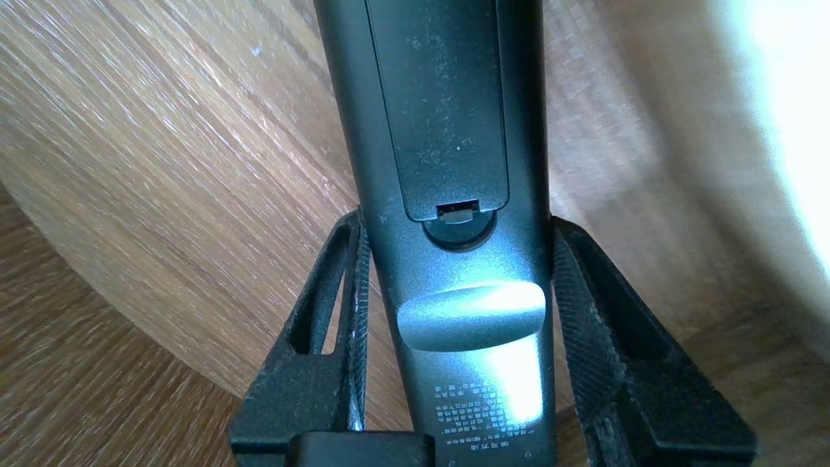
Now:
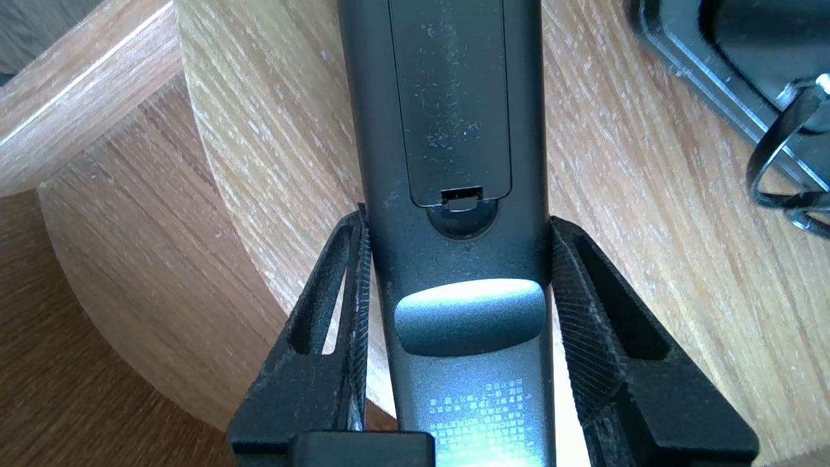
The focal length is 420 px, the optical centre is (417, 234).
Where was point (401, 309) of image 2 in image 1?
moved
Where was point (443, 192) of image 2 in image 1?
moved
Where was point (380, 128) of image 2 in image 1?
moved
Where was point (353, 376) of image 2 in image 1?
on the gripper
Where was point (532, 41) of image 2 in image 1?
on the gripper
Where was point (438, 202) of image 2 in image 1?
moved
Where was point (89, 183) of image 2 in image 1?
out of view
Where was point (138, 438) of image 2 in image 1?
[147, 444]
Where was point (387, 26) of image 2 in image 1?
moved
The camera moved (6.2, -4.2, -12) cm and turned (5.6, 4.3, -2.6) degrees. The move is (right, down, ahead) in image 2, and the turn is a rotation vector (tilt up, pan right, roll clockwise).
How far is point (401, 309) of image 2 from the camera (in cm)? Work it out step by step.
Match in image 1: it moved, so can't triangulate
Depth ~ 10.5 cm
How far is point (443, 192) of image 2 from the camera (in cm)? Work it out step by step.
Match in image 1: it moved, so can't triangulate
Depth ~ 9.9 cm
